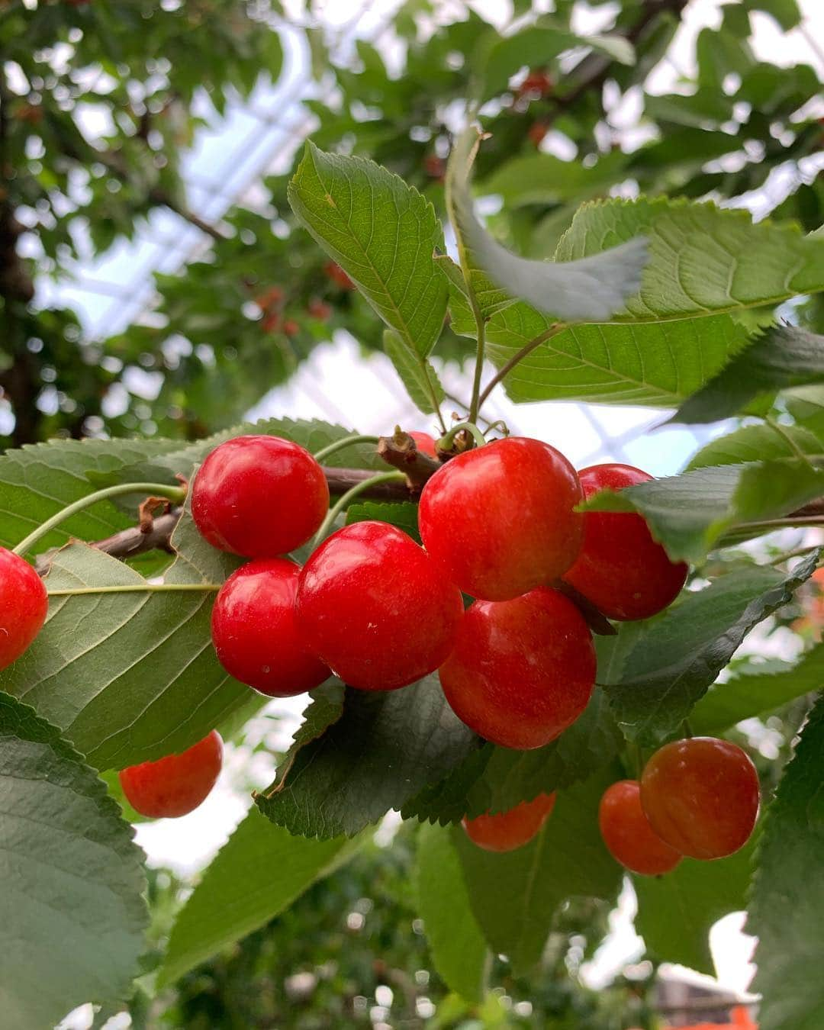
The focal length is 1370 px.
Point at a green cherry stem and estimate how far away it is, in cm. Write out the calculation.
Location: (94, 500)
Edges: (14, 549), (185, 487)
Apparent size = sqrt((185 - 14)^2 + (549 - 487)^2) = 182 px
Real size: about 2.8 cm
Depth = focal length * real size / apparent size = 1370 * 2.8 / 182 = 21.1 cm
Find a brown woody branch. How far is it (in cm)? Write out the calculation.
Location: (335, 480)
Edges: (35, 564), (437, 465)
Apparent size = sqrt((437 - 35)^2 + (564 - 465)^2) = 414 px
Real size: about 6.5 cm
Depth = focal length * real size / apparent size = 1370 * 6.5 / 414 = 21.5 cm
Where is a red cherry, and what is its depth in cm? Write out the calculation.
Location: (377, 608)
Edges: (323, 544), (430, 671)
Apparent size = sqrt((430 - 323)^2 + (671 - 544)^2) = 166 px
Real size: about 2.1 cm
Depth = focal length * real size / apparent size = 1370 * 2.1 / 166 = 17.3 cm
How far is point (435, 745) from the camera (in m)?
0.197
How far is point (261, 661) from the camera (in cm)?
18.5
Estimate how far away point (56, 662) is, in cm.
19.3
